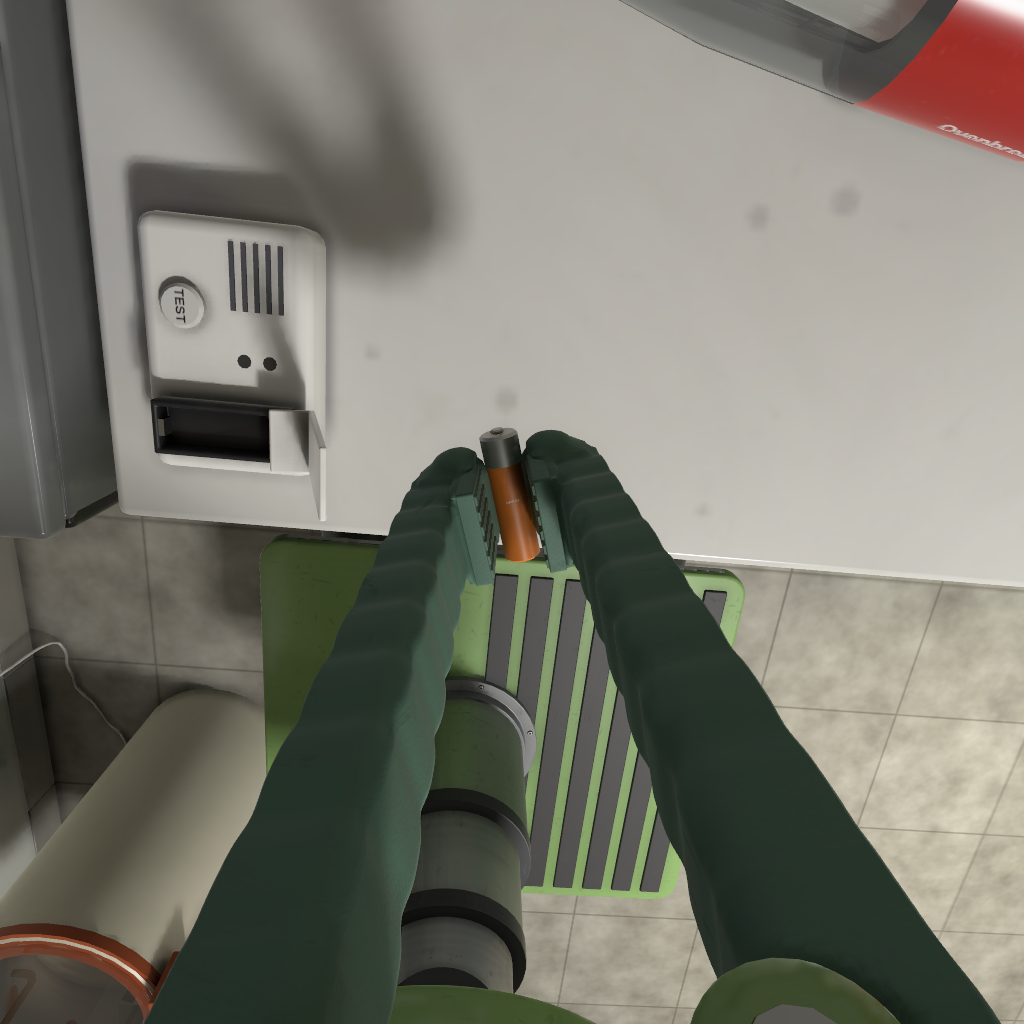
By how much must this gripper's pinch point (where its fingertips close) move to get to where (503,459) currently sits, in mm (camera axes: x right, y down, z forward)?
(-2, -13, -11)

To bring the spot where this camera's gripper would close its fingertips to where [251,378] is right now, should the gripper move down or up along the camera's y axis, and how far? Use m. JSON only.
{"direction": "up", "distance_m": 0.059}

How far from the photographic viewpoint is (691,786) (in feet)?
0.265

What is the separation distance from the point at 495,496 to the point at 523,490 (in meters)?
0.010

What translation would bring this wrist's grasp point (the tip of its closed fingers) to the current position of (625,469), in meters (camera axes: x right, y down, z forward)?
(0.065, -0.019, 0.128)

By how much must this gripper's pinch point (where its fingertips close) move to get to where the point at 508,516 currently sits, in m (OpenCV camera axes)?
(-0.001, 0.007, -0.002)

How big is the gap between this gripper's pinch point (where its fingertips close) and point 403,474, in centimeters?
14.0

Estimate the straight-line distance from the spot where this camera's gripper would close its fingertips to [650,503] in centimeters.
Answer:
15.8

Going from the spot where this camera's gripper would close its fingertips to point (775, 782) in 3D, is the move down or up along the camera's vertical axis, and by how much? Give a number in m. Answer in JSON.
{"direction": "down", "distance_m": 0.038}

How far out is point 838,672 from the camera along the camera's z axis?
1413mm

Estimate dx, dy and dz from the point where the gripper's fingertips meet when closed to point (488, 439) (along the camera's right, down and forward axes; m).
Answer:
(-0.008, -0.020, -0.012)

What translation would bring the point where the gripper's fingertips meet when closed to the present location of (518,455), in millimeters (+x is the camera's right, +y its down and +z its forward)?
(3, -15, -8)

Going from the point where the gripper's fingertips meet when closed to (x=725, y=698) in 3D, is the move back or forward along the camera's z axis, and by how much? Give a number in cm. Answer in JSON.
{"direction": "back", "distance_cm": 14.1}

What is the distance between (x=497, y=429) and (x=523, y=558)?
0.049 m

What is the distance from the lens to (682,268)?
0.328 m

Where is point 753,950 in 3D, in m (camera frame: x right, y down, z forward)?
(0.024, 0.043, 0.062)

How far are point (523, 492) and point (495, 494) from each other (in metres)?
0.010

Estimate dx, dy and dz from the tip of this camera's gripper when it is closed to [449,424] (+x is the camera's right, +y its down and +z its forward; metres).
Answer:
(-0.034, -0.043, 0.117)

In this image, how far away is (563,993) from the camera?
5.650 ft

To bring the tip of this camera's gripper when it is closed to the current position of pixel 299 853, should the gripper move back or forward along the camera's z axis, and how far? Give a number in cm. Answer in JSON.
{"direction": "back", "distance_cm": 15.3}
